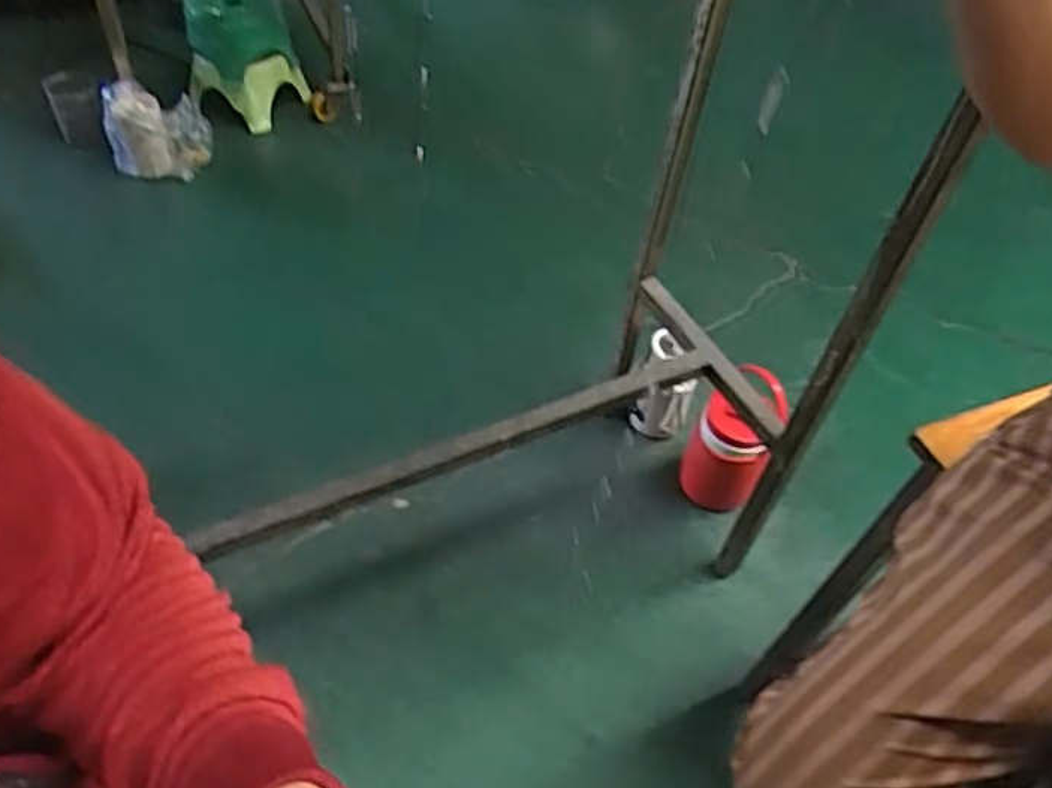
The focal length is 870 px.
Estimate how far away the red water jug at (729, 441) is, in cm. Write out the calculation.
Edge pixels: (767, 369), (699, 508)
Real size ~ 26.1 cm
Apparent size = sqrt((767 - 699)**2 + (508 - 369)**2) = 155 px
Distance from the camera = focal length * real size / apparent size = 870 * 26.1 / 155 = 146.5 cm
